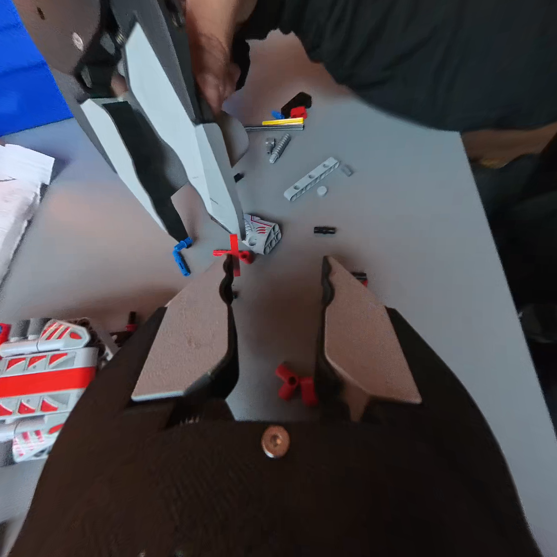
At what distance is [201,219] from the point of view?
201 mm

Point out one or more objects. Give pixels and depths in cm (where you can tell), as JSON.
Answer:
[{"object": "table", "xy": [392, 271], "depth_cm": 16.7}, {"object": "grey worm gear", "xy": [280, 147], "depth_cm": 21.0}, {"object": "red axle cross", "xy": [233, 254]}, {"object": "panel", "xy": [263, 236], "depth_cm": 17.1}, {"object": "yellow axle", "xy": [283, 122], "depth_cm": 22.2}, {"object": "grey beam", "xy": [312, 179], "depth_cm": 19.3}]

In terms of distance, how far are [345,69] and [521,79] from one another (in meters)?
0.126

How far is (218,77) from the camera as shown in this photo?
0.415 feet

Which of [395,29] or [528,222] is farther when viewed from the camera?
[528,222]

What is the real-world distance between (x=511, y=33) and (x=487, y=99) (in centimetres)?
3.6

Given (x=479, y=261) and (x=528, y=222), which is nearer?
(x=479, y=261)

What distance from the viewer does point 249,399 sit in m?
0.149

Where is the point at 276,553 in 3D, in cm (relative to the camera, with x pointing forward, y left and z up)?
(3.7, 0.0, -4.3)

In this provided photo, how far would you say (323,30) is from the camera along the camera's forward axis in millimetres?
169

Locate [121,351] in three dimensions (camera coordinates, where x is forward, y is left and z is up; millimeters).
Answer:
(74, 50, -23)

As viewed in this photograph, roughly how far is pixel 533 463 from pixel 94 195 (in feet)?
1.222

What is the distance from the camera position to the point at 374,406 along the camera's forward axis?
6.1cm

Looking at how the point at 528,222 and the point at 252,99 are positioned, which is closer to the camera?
the point at 528,222

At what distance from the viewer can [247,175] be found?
0.211 metres

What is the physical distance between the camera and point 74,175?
0.236m

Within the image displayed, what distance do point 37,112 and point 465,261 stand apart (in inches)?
17.30

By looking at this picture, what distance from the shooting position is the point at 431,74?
177 millimetres
